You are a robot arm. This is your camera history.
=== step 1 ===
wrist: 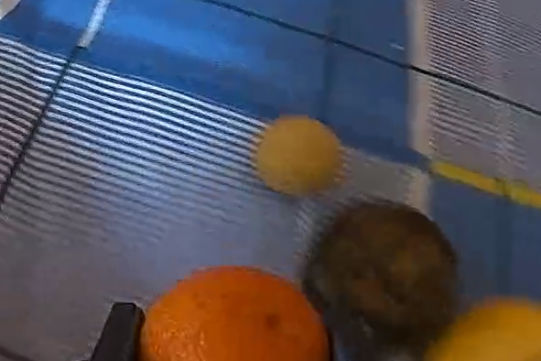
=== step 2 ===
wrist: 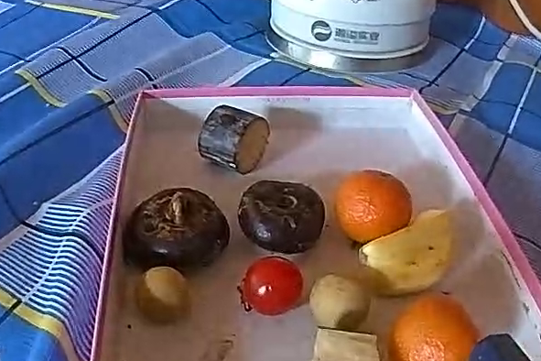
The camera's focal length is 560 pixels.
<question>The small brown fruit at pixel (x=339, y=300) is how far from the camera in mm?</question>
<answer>about 223 mm</answer>
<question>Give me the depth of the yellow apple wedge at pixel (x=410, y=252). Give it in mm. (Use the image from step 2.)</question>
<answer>about 241 mm</answer>
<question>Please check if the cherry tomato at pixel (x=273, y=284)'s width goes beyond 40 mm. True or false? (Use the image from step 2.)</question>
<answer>false</answer>
